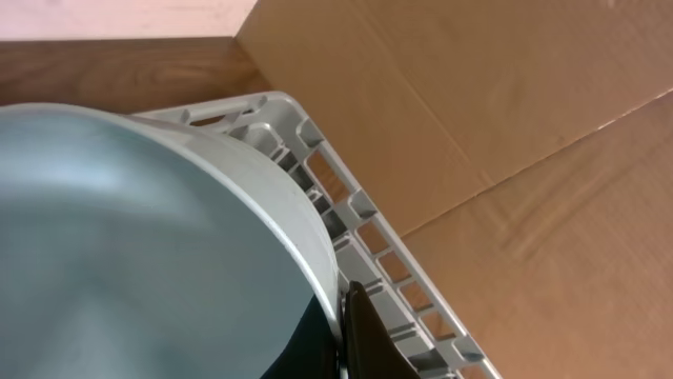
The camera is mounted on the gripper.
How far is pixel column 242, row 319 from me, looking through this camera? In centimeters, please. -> ~13.7 centimeters
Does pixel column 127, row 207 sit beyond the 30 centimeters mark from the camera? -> nope
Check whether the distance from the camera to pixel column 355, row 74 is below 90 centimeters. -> yep
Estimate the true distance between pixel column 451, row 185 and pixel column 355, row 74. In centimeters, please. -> ~19.5 centimeters
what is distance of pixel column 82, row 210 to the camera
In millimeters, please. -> ~128 millimeters
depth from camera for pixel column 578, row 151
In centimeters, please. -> ~37.6 centimeters
